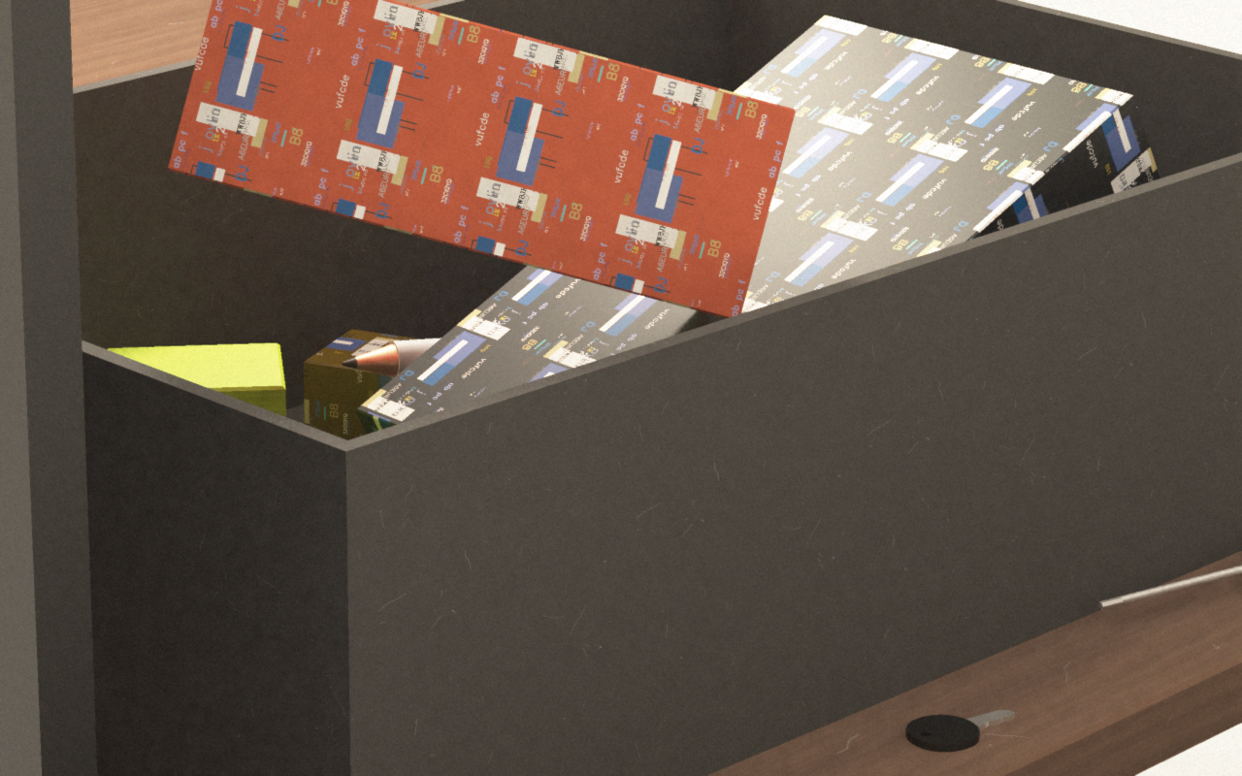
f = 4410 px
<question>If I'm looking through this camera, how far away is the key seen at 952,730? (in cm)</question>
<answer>163 centimetres</answer>
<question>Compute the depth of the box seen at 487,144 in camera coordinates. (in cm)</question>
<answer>161 centimetres</answer>
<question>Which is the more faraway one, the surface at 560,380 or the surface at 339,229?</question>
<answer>the surface at 339,229</answer>
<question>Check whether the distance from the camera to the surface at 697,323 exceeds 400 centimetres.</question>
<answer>no</answer>
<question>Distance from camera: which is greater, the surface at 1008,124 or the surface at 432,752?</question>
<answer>the surface at 1008,124</answer>
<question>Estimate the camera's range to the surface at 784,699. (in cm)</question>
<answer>162 centimetres</answer>
